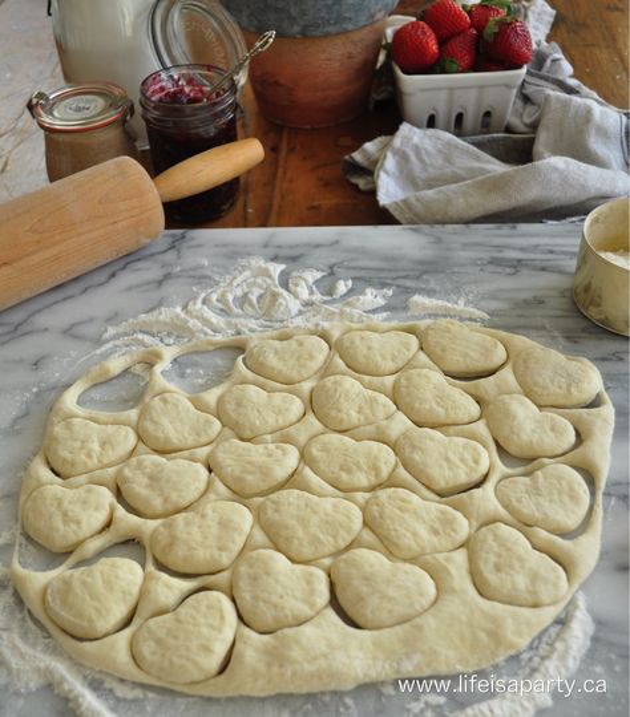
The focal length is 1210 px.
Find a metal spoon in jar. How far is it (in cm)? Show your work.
Location: (245, 60)
Opposite edges: (209, 93), (274, 31)
Span in the image = √((274 − 209)² + (93 − 31)²) = 90 px
Real span ≈ 7.3 cm
Depth = focal length × real span / span in the image = 1210 × 7.3 / 90 = 98.1 cm
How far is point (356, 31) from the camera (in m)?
1.051
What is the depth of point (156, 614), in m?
0.752
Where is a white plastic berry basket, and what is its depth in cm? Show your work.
Location: (455, 97)
Opposite edges: (395, 84), (511, 108)
Span in the image = √((511 − 395)² + (108 − 84)²) = 118 px
Real span ≈ 10.3 cm
Depth = focal length × real span / span in the image = 1210 × 10.3 / 118 = 105.6 cm
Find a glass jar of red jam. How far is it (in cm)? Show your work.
Location: (190, 130)
Opposite edges: (181, 65), (202, 222)
Span in the image = √((202 − 181)² + (222 − 65)²) = 158 px
Real span ≈ 12.9 cm
Depth = focal length × real span / span in the image = 1210 × 12.9 / 158 = 98.8 cm
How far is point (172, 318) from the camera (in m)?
0.925
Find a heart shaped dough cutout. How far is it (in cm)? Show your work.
Location: (380, 588)
Opposite edges: (331, 576), (433, 602)
Span in the image = √((433 − 331)² + (602 − 576)²) = 105 px
Real span ≈ 6.5 cm
Depth = focal length × real span / span in the image = 1210 × 6.5 / 105 = 74.9 cm
